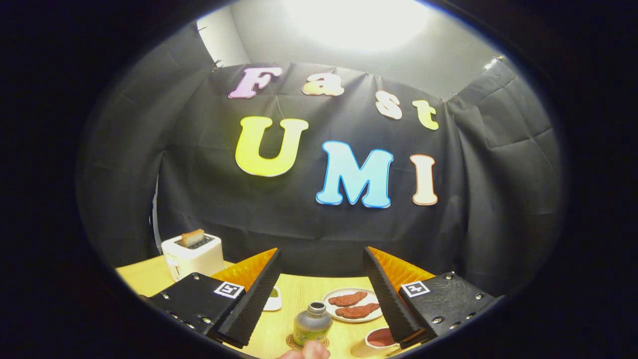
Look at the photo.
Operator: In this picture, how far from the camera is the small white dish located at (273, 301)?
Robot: About 12.7 in from the camera.
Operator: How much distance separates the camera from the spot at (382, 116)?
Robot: Approximately 31.8 in.
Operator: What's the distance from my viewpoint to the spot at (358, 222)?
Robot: The depth is 27.0 in.
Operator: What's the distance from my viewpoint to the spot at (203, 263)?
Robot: 11.8 in.
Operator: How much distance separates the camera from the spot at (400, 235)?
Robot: Somewhere near 28.1 in.
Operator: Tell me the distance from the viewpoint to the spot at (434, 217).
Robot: It's roughly 30.4 in from the lens.
